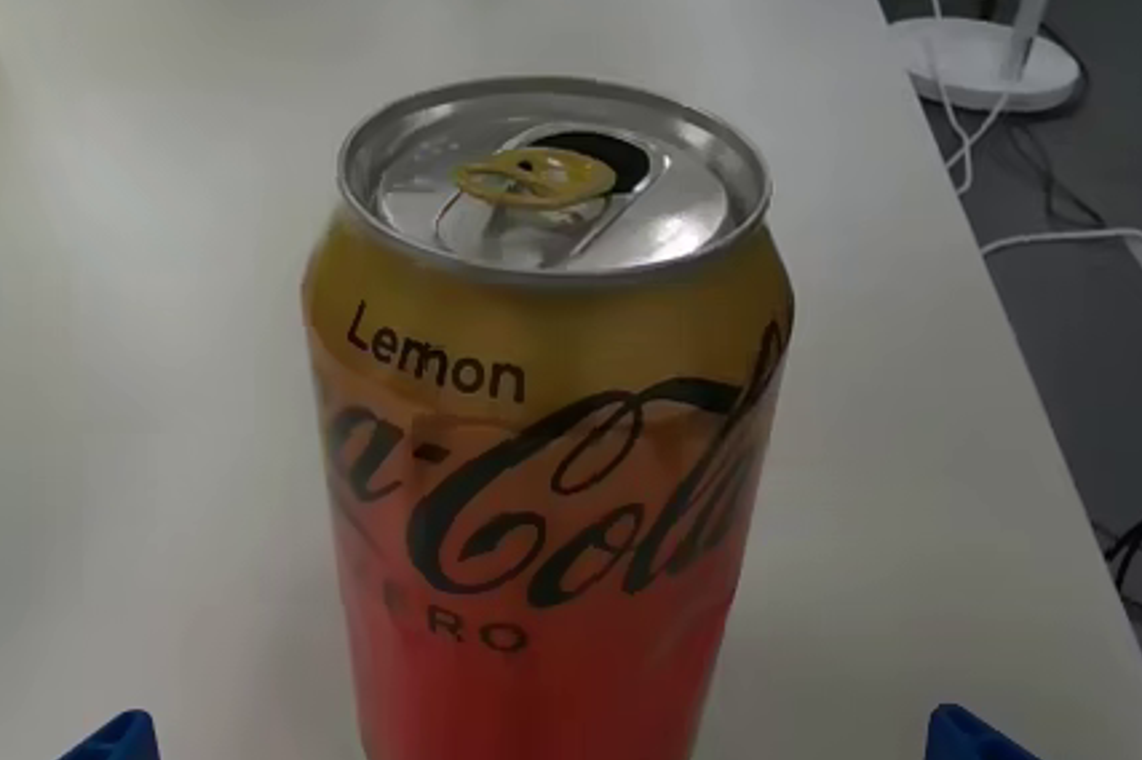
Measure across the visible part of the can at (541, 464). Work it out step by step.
True size ~ 6.0 cm
Endpoints: (331, 493), (765, 435)
Size in the image = sqrt((765 - 331)**2 + (493 - 435)**2) = 438 px
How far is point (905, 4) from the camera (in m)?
2.771
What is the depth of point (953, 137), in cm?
224.3
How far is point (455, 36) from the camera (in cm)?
50.1
